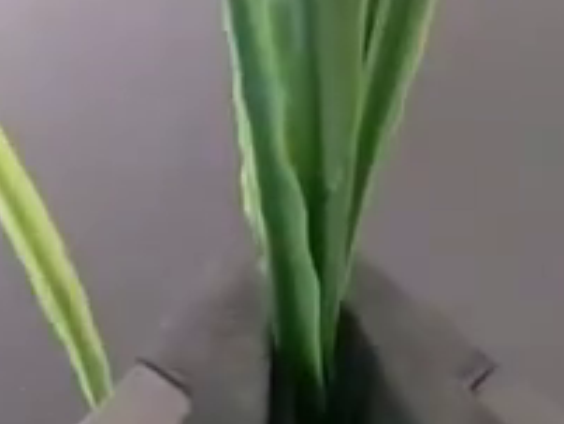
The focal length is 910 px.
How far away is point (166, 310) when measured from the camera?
284 mm

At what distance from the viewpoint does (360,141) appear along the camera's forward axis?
3.55 inches

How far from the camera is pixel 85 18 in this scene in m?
0.315

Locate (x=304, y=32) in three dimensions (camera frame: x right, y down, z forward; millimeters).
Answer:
(2, -17, 86)

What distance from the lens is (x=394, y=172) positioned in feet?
1.026

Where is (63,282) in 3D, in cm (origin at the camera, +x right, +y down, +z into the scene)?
(-6.9, 2.2, 28.2)

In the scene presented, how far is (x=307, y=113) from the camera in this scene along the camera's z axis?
0.088m

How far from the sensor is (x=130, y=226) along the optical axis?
0.292m

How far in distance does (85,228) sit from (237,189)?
0.167ft

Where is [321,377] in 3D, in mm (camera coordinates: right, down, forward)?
(4, 16, 90)

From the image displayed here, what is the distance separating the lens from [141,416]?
6.7cm

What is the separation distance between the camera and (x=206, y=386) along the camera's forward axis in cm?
7.2

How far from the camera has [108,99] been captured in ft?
1.002
